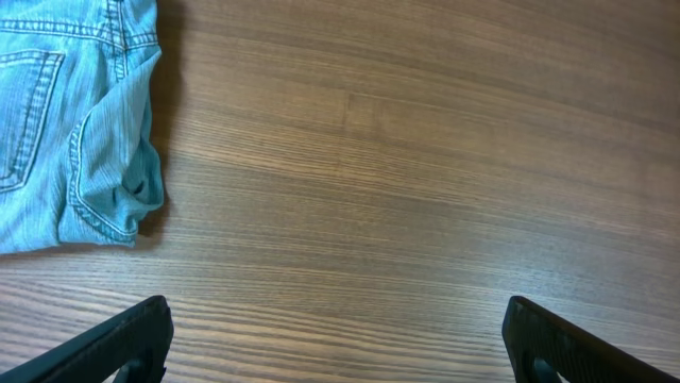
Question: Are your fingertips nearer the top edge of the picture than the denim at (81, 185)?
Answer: No.

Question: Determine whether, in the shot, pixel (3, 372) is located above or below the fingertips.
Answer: In the shot, pixel (3, 372) is below the fingertips.

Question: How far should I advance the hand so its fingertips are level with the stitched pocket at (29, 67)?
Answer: About 193 millimeters.

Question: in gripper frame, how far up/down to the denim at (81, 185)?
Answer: For the arm to point straight at the denim at (81, 185), its up/down shift in gripper coordinates is 25 millimeters down.

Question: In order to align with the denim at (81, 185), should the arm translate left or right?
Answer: It's left for the denim at (81, 185).

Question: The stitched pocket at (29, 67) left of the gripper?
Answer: Yes.

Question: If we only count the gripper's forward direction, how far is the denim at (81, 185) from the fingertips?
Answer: Roughly 137 millimeters ahead of the tips.

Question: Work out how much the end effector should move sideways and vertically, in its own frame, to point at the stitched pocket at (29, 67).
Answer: It's 228 millimeters to the left and 44 millimeters up in the gripper's frame.

